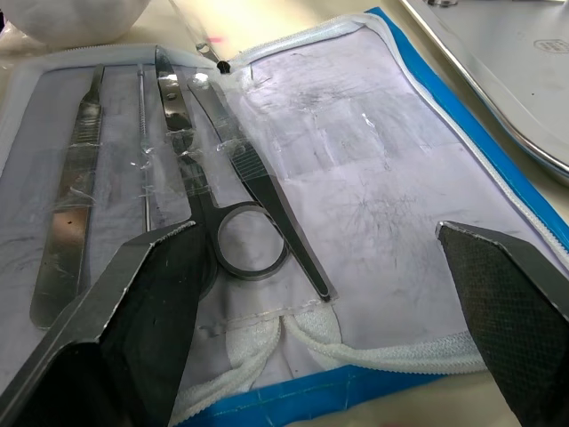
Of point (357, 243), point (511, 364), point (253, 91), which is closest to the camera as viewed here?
point (511, 364)

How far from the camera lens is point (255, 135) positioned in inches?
5.29

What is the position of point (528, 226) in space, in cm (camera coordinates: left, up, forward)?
(-7.3, -0.5, 10.3)

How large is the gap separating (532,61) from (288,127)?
151 millimetres

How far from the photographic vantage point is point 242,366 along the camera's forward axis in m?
0.08

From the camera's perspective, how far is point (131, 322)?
0.06m

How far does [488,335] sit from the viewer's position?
0.08m

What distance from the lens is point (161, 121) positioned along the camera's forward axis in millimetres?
142

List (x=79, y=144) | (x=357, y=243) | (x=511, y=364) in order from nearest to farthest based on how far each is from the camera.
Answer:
(x=511, y=364) < (x=357, y=243) < (x=79, y=144)

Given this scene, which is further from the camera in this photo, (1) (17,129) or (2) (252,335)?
(1) (17,129)

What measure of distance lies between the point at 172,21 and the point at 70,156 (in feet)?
0.42

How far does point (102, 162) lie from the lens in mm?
127

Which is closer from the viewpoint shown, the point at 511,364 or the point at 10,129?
the point at 511,364

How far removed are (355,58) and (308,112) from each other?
5.0 centimetres

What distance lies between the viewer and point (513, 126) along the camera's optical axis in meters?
0.14

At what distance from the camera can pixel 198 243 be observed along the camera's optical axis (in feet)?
0.32

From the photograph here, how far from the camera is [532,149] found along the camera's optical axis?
128 millimetres

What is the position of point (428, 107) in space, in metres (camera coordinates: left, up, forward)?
(-0.058, 0.042, 0.141)

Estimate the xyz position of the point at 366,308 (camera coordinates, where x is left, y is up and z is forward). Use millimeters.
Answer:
(-21, -25, 90)

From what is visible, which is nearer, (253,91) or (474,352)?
(474,352)

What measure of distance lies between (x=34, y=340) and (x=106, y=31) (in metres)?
0.15

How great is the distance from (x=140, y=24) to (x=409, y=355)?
0.23m

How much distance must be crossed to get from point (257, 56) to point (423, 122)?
3.48 inches
